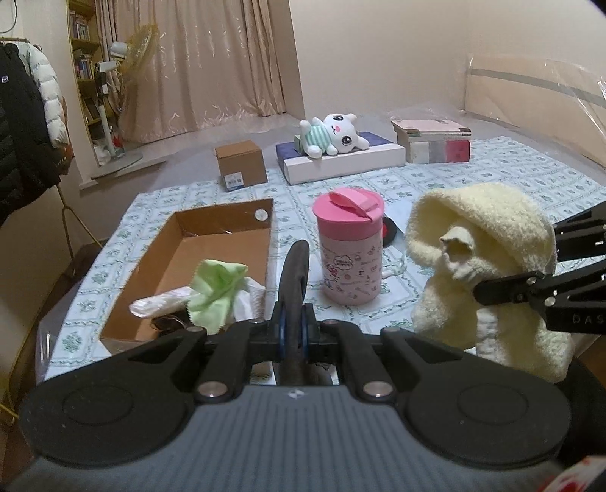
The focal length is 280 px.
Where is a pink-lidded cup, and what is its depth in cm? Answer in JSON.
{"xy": [350, 214], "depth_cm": 32.2}
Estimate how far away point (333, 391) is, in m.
0.059
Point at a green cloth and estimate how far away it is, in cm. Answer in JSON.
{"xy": [215, 281], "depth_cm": 33.1}
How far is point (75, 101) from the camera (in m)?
1.253
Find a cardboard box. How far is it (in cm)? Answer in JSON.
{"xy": [226, 233], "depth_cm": 57.0}
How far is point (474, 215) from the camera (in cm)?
16.2
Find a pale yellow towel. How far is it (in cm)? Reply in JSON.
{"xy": [476, 233], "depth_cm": 16.4}
